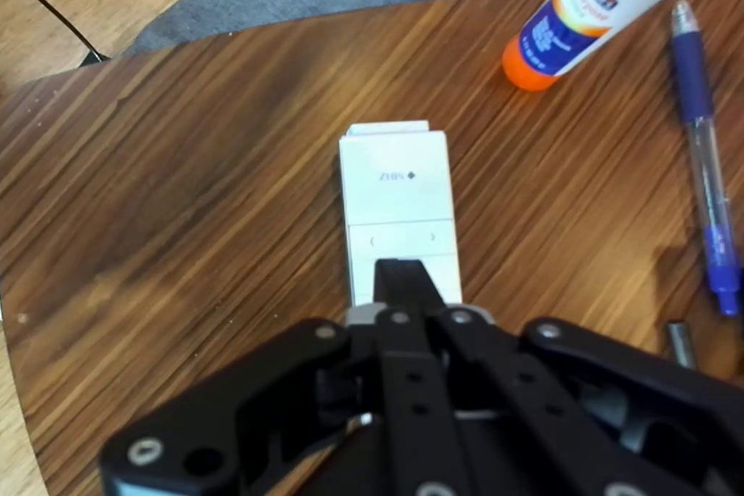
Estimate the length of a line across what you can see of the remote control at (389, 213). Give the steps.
True span ≈ 4.4 cm
Opposite edges: (344, 217), (453, 208)
Span in the image = √((453 - 344)² + (217 - 208)²) = 109 px
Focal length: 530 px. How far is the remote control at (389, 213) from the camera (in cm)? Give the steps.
Depth = focal length × true span / span in the image = 530 × 4.4 / 109 = 21.4 cm
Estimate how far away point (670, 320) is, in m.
0.227
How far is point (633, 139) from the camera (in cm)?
23.7
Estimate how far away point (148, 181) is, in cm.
22.3
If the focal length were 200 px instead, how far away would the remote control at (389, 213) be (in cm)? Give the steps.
Depth = focal length × true span / span in the image = 200 × 4.4 / 109 = 8.1 cm
